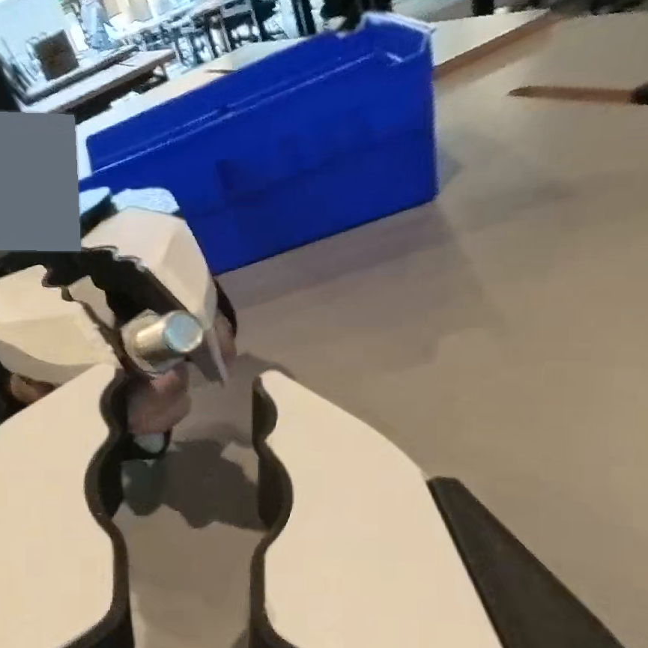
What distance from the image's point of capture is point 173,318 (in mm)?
129

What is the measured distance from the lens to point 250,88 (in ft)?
1.963

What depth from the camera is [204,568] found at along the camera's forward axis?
0.216 metres

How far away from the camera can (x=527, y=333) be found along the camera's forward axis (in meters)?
0.301

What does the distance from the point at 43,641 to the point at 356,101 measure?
0.399 metres

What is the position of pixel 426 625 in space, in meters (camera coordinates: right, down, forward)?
(0.011, 0.036, 0.070)

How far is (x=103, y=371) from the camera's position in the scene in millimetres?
113

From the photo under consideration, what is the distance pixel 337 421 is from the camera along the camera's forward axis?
10.8cm

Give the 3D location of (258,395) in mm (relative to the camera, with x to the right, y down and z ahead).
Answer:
(-14, 15, 116)

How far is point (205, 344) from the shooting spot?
18.4cm

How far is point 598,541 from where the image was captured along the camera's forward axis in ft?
0.644

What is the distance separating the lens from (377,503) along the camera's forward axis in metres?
0.088

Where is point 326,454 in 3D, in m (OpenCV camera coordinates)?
(0.000, 0.022, 0.098)
